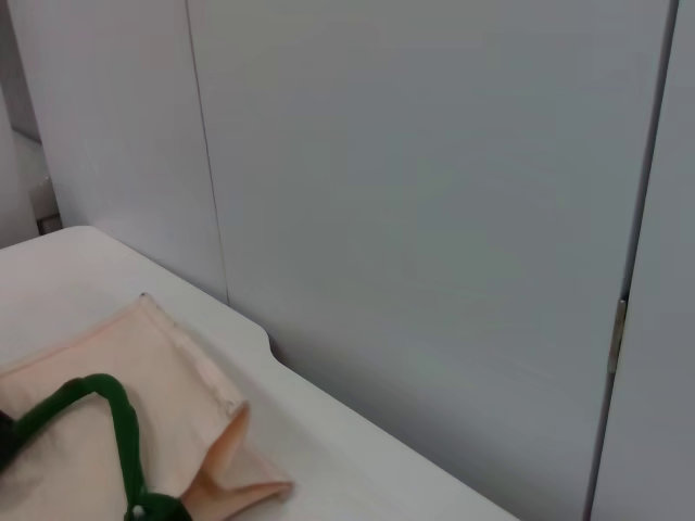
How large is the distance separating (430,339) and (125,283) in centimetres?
41.9

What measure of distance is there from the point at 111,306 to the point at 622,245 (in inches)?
21.33

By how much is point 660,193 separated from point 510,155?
85 mm

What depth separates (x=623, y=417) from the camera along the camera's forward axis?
37.5 cm

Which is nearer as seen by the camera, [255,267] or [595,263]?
[595,263]

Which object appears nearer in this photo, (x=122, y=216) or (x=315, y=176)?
(x=315, y=176)

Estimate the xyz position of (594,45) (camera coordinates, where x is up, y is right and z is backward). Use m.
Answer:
(0.104, 0.115, -0.318)

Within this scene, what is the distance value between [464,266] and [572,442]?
0.13 meters

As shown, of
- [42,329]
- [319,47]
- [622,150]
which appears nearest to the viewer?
[622,150]

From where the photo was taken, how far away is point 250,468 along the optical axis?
1.551 ft

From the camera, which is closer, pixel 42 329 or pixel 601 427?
pixel 601 427

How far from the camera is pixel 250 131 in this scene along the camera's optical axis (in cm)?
55.1

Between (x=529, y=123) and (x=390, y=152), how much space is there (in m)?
0.11

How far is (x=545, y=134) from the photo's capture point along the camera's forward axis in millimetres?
352

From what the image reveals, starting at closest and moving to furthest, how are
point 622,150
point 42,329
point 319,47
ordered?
point 622,150 < point 319,47 < point 42,329

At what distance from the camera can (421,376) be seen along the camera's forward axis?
19.48 inches

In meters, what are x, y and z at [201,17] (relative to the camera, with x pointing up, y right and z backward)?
(0.201, -0.126, -0.546)

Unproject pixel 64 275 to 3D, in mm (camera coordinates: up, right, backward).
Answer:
(-15, -339, -774)

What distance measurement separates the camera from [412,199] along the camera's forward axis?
44.0 centimetres

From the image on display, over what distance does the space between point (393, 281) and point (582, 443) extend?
6.51 inches

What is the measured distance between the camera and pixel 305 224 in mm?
538

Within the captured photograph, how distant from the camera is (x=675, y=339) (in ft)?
1.10

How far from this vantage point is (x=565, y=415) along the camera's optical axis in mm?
405
